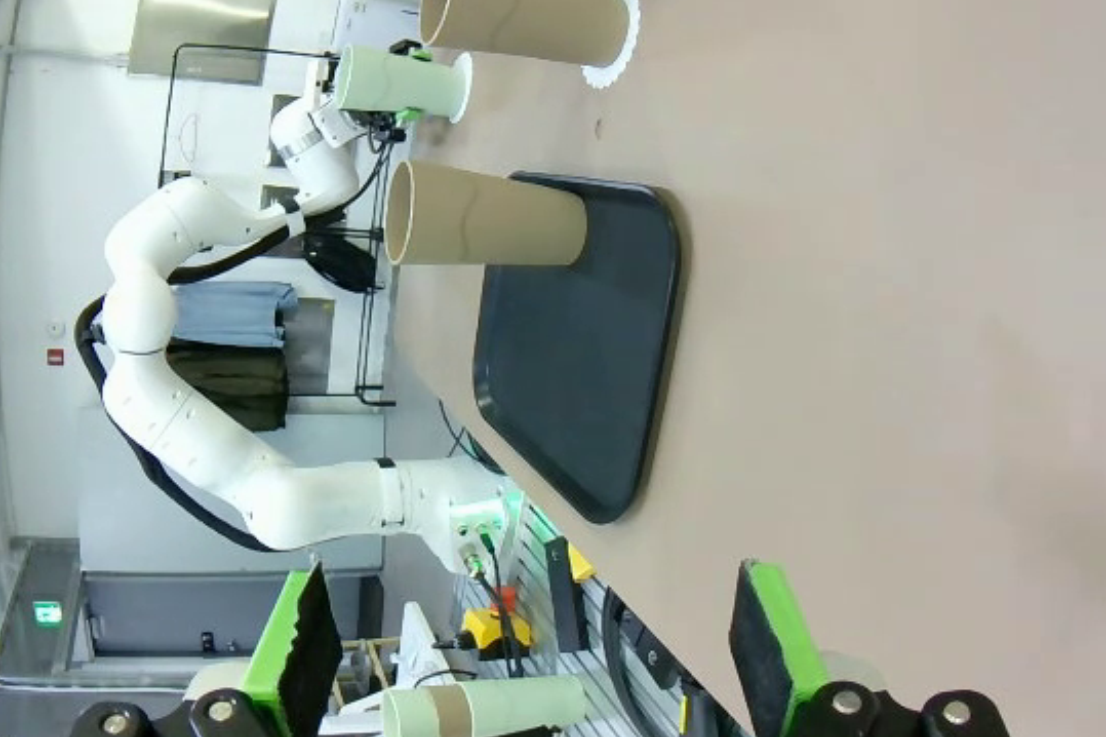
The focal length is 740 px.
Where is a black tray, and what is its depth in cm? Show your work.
Position in the image: (571, 345)
Edges: (552, 485), (595, 182)
Size in the image = sqrt((595 - 552)**2 + (485 - 182)**2) = 306 px
True size ~ 26.4 cm
Depth = focal length * true size / size in the image = 740 * 26.4 / 306 = 63.8 cm
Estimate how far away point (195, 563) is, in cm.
438.7
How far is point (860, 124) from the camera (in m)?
0.353
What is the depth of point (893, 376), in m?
0.339
